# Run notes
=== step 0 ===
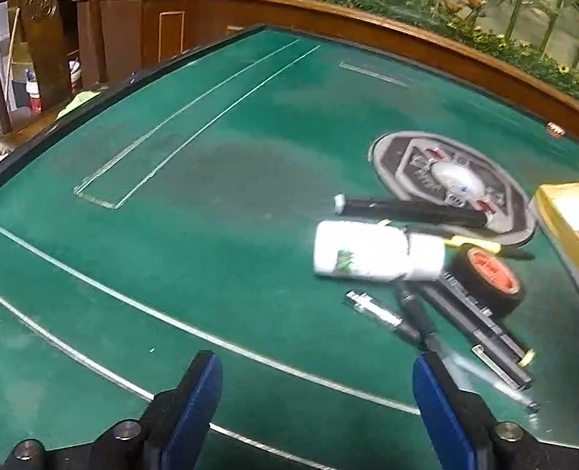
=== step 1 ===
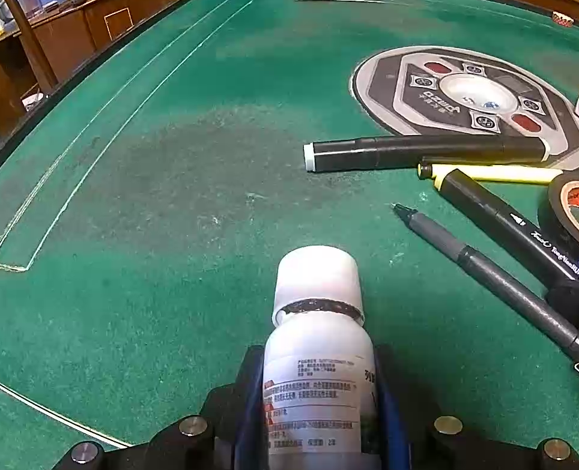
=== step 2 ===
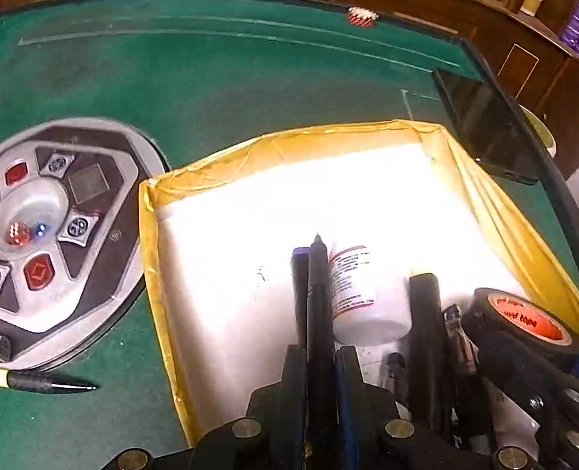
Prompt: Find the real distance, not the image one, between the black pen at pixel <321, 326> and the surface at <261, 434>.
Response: About 64 mm.

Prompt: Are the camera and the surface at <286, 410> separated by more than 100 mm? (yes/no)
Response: No.

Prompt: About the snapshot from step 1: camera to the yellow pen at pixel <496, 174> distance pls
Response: About 175 mm.

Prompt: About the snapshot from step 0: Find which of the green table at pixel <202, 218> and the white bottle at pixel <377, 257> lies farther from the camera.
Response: The green table.

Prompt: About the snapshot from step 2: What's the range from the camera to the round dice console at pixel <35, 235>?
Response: About 180 mm.

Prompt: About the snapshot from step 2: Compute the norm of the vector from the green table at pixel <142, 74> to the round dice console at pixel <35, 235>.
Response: About 179 mm.

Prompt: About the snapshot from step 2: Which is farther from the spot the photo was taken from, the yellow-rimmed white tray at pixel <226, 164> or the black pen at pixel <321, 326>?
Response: The yellow-rimmed white tray.

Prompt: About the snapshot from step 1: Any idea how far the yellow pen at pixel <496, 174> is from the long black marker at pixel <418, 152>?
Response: About 46 mm.

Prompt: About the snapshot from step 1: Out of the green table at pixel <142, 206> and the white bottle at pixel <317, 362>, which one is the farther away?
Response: The green table.

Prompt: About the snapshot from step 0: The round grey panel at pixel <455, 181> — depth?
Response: About 352 mm.

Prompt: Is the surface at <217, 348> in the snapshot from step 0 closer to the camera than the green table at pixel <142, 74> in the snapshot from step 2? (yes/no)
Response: Yes.

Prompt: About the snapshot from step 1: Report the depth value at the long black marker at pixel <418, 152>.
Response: About 181 mm.

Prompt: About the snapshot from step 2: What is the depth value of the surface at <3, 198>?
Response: About 192 mm.

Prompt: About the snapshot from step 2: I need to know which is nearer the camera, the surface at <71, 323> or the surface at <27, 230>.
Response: The surface at <71, 323>.

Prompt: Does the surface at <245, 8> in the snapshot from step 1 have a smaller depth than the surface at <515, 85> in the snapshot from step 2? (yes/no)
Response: Yes.

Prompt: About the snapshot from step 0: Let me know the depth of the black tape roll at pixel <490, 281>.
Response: About 215 mm.

